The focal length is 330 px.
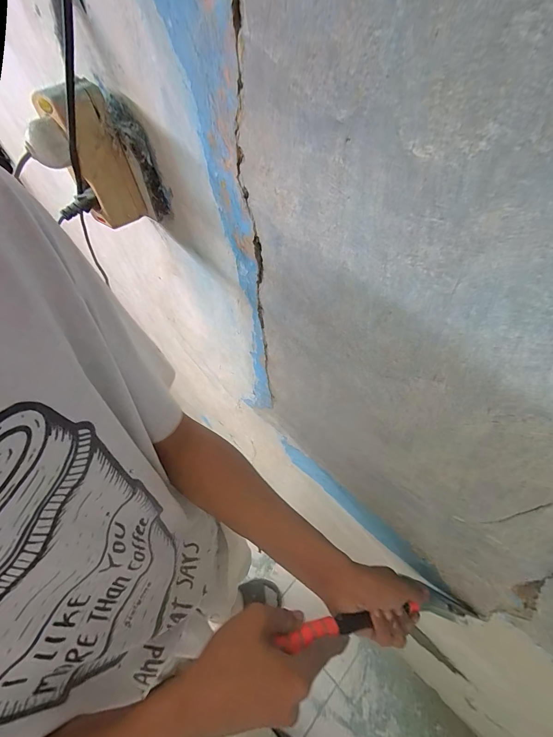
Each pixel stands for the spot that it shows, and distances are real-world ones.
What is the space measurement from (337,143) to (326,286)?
0.10m

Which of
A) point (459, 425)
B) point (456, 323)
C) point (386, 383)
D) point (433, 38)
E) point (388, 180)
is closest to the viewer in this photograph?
point (433, 38)

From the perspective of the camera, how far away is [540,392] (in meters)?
0.18

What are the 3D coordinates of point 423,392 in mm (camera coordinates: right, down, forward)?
(109, 18, 245)

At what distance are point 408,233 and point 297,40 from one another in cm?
10.3

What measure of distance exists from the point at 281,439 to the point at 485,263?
17.42 inches

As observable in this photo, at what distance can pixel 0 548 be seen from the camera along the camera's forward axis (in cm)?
20.2

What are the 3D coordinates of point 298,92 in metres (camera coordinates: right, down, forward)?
(0.011, -0.142, 0.169)

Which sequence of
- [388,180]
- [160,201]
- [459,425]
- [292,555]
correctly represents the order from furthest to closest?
1. [292,555]
2. [160,201]
3. [459,425]
4. [388,180]

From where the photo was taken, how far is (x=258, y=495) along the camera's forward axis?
15.75 inches

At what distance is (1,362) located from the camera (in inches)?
7.65

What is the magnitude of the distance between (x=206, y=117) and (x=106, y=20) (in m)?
0.11

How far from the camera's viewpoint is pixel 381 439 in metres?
0.33

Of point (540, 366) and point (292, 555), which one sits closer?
point (540, 366)

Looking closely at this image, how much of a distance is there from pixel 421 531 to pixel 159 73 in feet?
1.65

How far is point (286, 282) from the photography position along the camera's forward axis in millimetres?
279

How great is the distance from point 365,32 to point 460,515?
0.36 meters

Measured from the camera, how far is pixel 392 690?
103.6 cm

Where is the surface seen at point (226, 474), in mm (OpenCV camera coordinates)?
(-60, 128, 396)

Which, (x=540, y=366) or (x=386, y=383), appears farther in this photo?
(x=386, y=383)

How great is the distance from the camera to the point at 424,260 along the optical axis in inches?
7.03

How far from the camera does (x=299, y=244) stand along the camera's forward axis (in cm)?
23.9

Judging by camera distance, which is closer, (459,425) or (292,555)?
(459,425)
